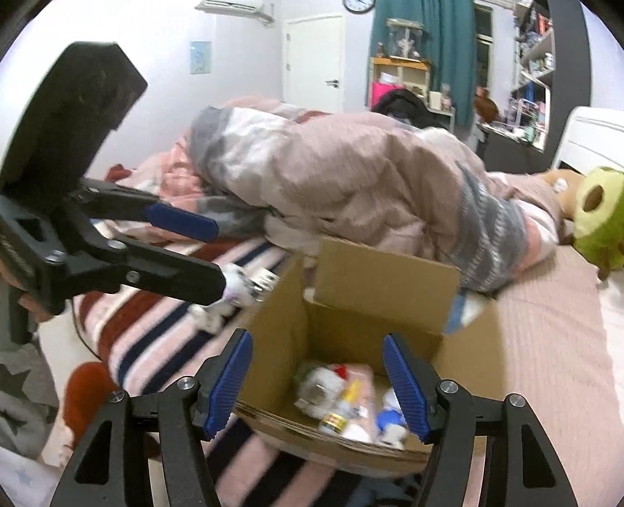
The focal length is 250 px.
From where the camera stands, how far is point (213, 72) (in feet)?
6.925

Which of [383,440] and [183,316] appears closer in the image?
[383,440]

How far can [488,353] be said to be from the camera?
14.5 centimetres

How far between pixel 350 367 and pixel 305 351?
0.058 metres

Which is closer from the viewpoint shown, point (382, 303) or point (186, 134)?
point (382, 303)

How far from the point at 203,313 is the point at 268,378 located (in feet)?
0.588

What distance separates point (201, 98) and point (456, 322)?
2.904 m

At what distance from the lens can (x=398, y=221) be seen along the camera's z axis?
0.422 meters

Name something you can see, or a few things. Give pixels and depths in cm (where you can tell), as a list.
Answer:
- blue-and-white toy (391, 422): 22.3 cm
- small white plush keychain (229, 298)
- avocado plush (607, 220)
- glue bottle (344, 405): 23.4 cm
- open cardboard box (381, 277): 24.1 cm

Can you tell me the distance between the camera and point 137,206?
0.146m

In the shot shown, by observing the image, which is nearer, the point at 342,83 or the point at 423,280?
the point at 423,280

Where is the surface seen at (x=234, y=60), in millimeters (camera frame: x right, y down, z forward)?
(-908, -2282, 2232)

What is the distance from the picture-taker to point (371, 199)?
42.6 cm

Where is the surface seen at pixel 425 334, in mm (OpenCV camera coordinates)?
(116, 81, 230)

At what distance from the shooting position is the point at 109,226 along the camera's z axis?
1.997ft

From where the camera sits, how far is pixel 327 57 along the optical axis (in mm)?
2513

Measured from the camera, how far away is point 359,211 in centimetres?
42.6

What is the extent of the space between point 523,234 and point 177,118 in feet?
9.095
